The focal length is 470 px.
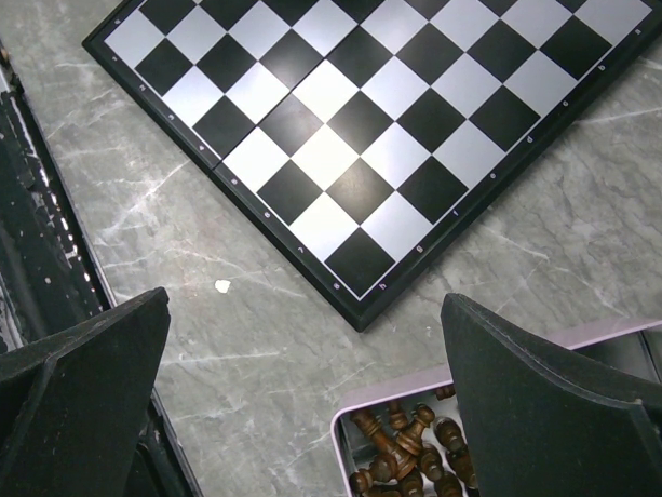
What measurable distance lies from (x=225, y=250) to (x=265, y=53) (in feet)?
0.442

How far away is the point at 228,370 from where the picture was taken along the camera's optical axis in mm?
306

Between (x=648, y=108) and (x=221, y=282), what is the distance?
297 mm

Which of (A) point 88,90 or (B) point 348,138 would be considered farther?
(A) point 88,90

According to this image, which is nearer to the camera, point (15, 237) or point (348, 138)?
point (348, 138)

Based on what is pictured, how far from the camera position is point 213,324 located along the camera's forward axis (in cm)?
31.1

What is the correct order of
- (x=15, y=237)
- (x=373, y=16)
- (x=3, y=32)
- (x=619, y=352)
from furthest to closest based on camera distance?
(x=3, y=32) > (x=15, y=237) > (x=373, y=16) > (x=619, y=352)

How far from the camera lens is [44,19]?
13.85 inches

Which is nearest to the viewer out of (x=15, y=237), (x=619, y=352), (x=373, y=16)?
(x=619, y=352)

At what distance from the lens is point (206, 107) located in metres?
0.312

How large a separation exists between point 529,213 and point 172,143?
0.807ft

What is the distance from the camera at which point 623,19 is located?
0.291 metres

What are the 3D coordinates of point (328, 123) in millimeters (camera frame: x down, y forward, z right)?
(-80, 302, -2)

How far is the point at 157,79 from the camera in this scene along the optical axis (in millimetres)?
318

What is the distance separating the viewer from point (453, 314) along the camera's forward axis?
0.447 ft

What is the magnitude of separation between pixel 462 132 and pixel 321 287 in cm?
13.1

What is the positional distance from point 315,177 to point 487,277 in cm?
12.5

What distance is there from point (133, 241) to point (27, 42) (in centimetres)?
18.3

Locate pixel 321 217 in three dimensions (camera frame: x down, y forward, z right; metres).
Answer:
(-0.019, 0.295, -0.006)

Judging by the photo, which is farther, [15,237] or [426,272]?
[15,237]

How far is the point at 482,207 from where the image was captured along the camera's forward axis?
287mm

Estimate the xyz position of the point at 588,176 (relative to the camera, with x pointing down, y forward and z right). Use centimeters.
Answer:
(-4.5, 29.8, 16.2)

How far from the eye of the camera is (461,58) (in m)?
0.298
